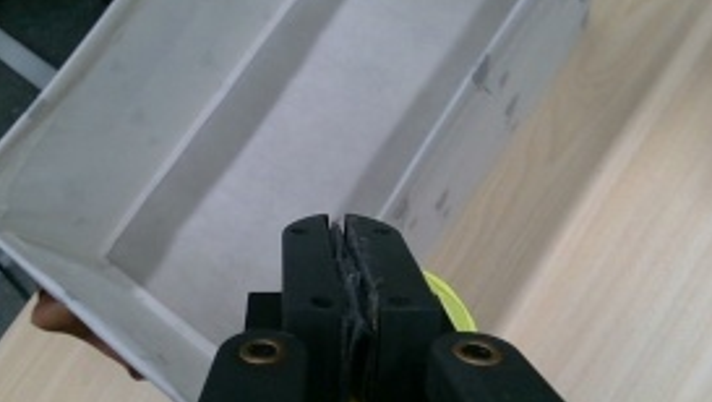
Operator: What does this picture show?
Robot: It shows a black robot gripper in front of an open, pale grey box on a light wooden surface, with a yellow-green curved edge partly hidden behind the gripper.
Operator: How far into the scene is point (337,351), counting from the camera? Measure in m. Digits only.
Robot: 0.086
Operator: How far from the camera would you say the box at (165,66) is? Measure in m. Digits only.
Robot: 0.511
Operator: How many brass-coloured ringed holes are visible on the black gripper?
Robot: There are two brass-coloured ringed holes.
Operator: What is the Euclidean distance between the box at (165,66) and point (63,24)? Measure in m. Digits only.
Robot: 1.308
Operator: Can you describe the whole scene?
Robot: A black gripper points up from the bottom of the view, with its two jaws close together, over a light wood-grain surface. Beyond it is a tilted, pale grey open box with nothing visible inside and some dark scuffs on its side. Part of a bright yellow-green curved object peeks out from behind the gripper, and something brown shows past the box at the lower left.
